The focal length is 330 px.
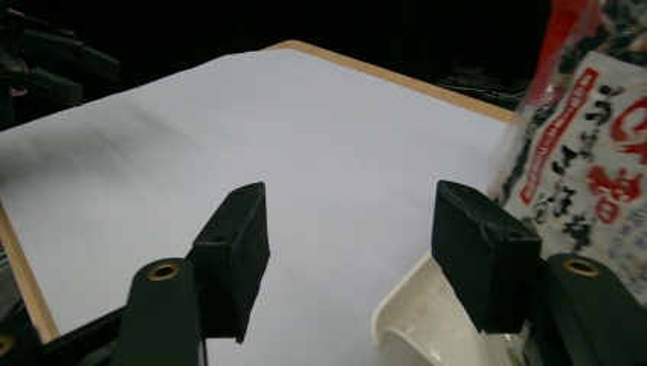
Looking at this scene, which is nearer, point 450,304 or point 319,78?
point 450,304

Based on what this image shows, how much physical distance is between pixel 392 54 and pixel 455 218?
1.76 metres

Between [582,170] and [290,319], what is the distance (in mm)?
206

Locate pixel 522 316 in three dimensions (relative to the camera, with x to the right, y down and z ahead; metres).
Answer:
(0.044, 0.029, 0.072)

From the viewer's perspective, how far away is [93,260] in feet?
0.96

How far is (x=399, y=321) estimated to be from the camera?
23.5 cm

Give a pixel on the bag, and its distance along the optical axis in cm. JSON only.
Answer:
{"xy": [588, 153], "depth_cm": 15.9}

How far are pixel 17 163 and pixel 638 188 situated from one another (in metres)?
0.56

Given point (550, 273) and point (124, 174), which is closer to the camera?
point (550, 273)

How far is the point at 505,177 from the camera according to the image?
21.7 centimetres

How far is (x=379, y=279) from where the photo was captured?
0.892 ft

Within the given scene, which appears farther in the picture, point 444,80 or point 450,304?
point 444,80

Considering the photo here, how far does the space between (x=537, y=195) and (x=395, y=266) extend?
12.9cm

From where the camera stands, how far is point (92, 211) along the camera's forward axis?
33.5 cm

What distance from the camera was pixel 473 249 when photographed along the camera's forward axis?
0.254ft

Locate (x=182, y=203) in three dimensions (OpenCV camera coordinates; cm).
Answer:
(-14.5, 2.0, 34.1)

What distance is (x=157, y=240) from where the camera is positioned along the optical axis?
307mm

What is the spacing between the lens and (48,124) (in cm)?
46.2
